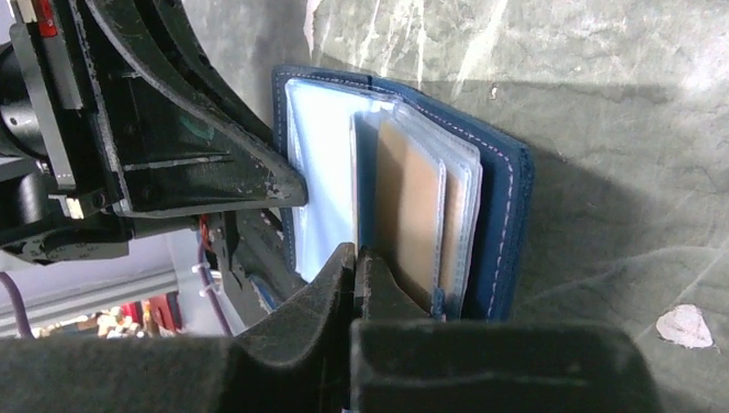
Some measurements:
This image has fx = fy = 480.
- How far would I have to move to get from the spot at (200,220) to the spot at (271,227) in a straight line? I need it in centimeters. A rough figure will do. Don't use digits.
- Fourteen centimetres
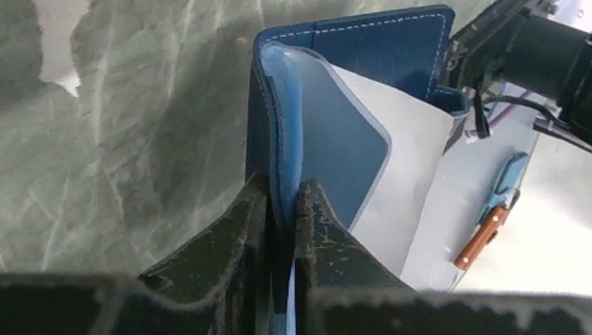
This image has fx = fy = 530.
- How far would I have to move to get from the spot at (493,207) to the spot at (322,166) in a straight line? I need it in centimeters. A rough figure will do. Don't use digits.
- Sixty-five centimetres
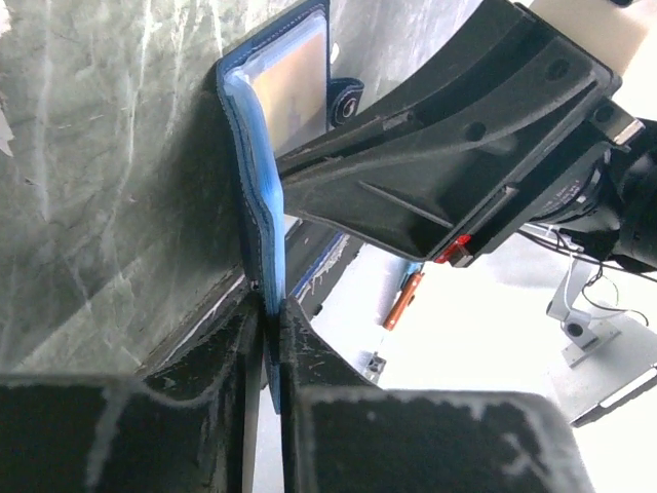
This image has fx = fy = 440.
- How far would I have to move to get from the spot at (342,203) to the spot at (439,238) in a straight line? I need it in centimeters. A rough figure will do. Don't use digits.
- Five centimetres
